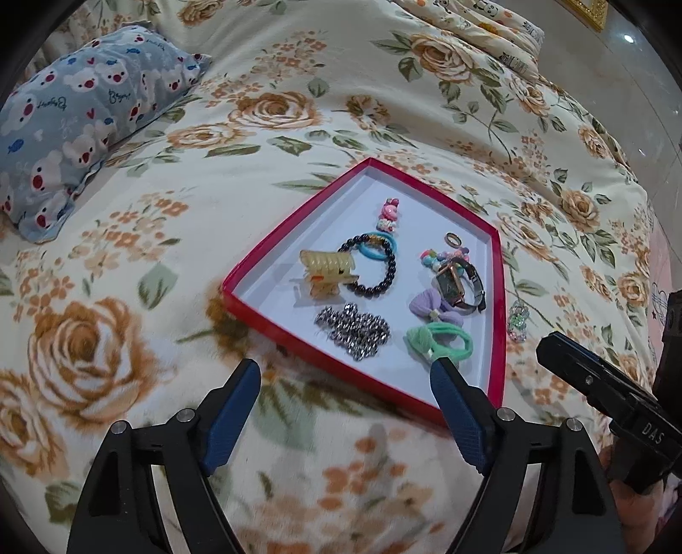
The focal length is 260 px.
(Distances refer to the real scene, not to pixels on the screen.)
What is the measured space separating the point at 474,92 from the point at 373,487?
0.718 metres

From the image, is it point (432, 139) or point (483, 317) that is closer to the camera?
point (483, 317)

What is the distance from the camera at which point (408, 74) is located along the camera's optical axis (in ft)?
1.354

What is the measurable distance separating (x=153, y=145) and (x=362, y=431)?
0.539 metres

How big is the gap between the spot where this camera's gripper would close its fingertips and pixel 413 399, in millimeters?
53

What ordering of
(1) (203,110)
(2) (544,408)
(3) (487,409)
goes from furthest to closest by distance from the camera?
(1) (203,110) > (2) (544,408) > (3) (487,409)

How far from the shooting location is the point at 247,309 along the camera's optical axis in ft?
0.506

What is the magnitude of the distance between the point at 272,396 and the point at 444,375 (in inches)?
4.21

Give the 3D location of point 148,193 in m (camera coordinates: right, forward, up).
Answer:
(-0.255, 0.253, 0.128)

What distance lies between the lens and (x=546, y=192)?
1.738 feet

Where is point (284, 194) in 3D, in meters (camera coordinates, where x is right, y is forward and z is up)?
(-0.070, 0.282, 0.112)

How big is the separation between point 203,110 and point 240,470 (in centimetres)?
60.4

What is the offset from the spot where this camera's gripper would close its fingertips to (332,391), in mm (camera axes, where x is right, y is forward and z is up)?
(-8, 33, -30)

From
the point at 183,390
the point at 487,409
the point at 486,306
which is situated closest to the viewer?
the point at 487,409

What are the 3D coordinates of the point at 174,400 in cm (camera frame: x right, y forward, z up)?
(-12.3, 14.9, -7.8)

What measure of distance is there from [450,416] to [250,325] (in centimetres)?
13.6

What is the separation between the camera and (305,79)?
0.408 meters

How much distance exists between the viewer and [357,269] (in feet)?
0.772

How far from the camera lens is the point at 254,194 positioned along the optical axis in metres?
0.282

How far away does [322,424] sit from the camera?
14.4 centimetres

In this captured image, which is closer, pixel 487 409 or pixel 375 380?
pixel 487 409

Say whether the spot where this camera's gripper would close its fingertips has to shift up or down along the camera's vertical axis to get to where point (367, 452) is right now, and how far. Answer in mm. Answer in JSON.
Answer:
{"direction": "down", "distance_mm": 60}

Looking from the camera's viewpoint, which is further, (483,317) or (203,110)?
(203,110)

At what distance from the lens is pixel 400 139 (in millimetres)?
494

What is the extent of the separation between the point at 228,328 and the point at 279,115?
0.460 meters

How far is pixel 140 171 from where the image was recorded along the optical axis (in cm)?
27.8

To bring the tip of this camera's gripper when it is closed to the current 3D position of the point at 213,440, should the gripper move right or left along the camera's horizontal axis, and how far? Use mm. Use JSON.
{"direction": "left", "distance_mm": 41}
